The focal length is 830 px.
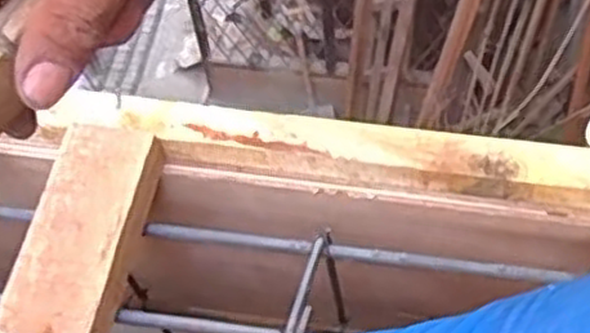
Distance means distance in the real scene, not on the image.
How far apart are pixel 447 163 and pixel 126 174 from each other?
18.9 centimetres

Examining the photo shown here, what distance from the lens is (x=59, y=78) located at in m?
0.288

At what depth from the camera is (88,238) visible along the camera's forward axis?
47.5cm

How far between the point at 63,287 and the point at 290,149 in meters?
0.153

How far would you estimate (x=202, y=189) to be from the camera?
0.547 meters

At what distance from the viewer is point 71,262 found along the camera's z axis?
46.8 cm

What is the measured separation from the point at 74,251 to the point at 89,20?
21.9 cm

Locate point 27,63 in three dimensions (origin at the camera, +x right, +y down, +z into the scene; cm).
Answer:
(-8.8, -3.4, 28.4)

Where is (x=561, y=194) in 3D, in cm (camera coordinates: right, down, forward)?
(15.6, 1.6, 47.8)

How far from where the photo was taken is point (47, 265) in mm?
466

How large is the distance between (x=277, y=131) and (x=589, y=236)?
7.88 inches

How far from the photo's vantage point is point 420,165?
1.616ft

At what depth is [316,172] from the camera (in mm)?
514

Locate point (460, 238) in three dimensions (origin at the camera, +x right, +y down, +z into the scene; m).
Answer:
(0.107, 0.046, 0.527)

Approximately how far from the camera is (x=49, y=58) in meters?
0.285

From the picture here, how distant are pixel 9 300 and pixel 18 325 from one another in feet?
0.053

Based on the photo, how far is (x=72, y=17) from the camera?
11.04 inches
